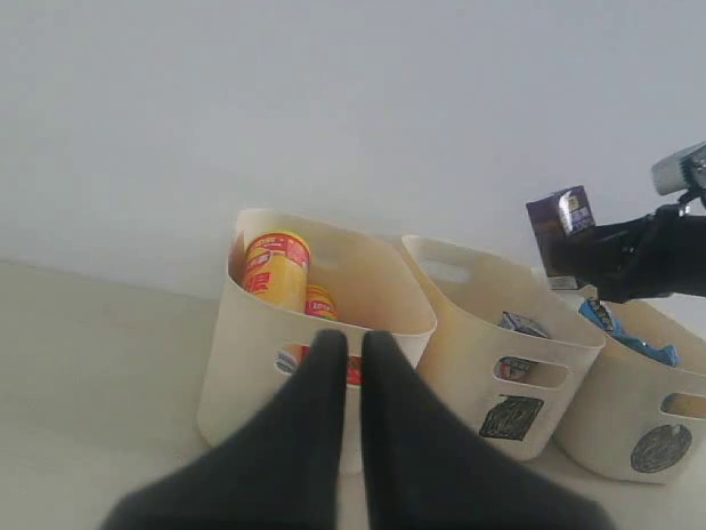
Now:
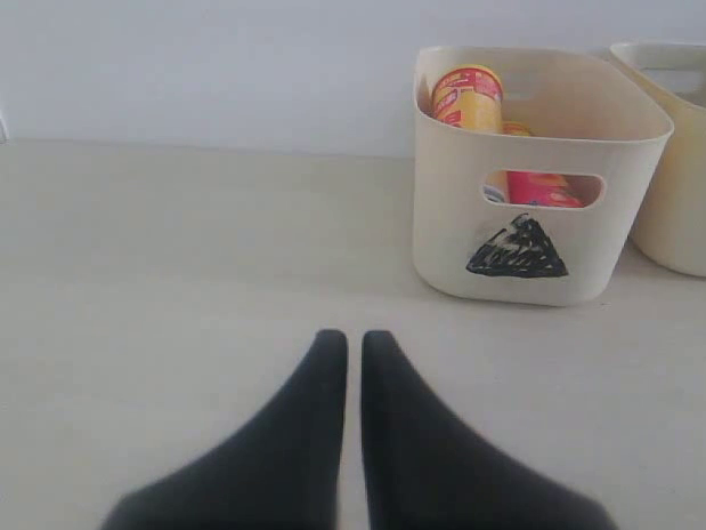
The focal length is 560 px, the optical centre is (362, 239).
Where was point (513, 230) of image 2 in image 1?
hidden
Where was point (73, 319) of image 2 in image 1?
out of view
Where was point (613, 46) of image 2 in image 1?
[404, 236]
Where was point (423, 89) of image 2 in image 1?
[239, 244]
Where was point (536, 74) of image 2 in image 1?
[340, 249]
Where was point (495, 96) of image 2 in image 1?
[303, 263]
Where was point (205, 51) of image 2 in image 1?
[15, 162]
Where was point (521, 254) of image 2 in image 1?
hidden
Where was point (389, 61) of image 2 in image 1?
[211, 209]
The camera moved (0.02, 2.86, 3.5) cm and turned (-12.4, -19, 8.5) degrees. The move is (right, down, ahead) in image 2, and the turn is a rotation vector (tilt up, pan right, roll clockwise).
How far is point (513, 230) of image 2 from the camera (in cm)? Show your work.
Match in image 1: hidden, so can't triangulate
Estimated depth ≈ 39.7 cm
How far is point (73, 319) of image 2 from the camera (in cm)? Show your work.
Match in image 1: out of view, so can't triangulate
Estimated depth ≈ 41.9 cm
